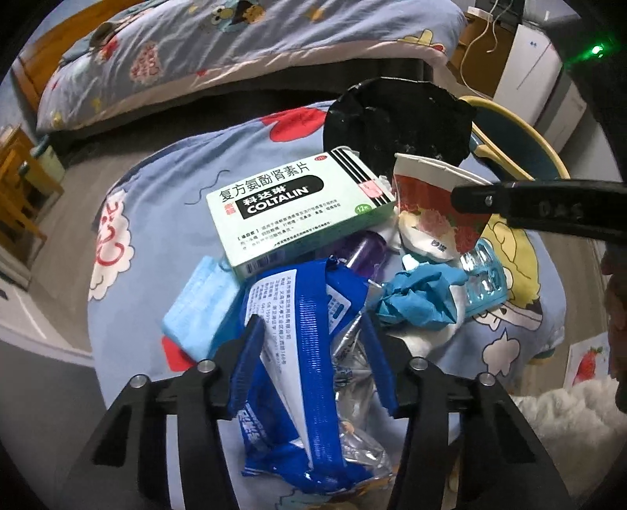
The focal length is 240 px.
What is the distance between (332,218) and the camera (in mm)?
157

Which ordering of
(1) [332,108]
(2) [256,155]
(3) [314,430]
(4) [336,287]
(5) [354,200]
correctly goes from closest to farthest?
(3) [314,430], (4) [336,287], (5) [354,200], (1) [332,108], (2) [256,155]

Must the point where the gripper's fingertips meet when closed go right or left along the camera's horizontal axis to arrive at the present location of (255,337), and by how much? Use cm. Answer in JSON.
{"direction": "left", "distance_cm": 2.5}

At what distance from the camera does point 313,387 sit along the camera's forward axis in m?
0.097

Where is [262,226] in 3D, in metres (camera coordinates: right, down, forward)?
(-0.033, -0.021, 0.149)

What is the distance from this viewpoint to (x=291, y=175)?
174 mm

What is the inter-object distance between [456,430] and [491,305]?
110 mm

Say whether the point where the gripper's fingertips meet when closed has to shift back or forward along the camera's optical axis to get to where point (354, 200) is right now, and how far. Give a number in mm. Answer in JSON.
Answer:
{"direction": "forward", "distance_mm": 36}

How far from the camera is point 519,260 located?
0.193 metres

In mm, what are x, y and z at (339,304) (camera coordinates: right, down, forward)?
(14, 24, 125)

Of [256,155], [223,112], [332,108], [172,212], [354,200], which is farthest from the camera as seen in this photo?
[223,112]

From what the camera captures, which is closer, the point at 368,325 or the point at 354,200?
the point at 368,325

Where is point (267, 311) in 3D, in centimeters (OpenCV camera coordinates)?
(-2.3, 2.6, 11.8)

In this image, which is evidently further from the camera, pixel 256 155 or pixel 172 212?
pixel 256 155

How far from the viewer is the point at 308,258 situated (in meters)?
0.163

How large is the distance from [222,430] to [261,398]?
75mm

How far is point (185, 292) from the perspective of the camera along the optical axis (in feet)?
0.521

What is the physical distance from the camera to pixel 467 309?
6.59 inches

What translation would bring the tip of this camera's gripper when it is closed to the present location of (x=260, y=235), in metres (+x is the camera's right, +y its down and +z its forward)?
(-0.033, -0.049, 0.015)

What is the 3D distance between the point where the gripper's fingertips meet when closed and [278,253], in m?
0.047

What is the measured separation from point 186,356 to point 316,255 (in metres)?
0.129

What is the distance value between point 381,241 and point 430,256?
4.6cm

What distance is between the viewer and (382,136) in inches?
7.58

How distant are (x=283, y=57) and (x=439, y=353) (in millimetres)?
563

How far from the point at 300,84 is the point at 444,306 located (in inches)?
23.37

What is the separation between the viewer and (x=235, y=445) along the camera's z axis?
132mm

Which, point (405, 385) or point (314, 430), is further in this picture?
point (314, 430)
